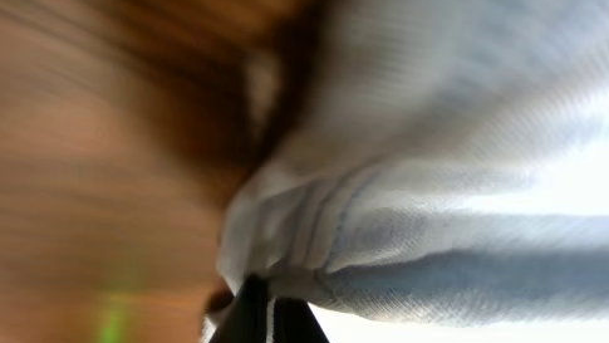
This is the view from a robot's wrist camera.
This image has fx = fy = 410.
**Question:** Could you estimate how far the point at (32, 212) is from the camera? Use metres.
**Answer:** It's roughly 0.074 metres from the lens.

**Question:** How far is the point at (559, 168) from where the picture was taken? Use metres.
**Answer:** Roughly 0.081 metres from the viewpoint.

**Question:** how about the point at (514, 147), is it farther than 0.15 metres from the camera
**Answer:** No.

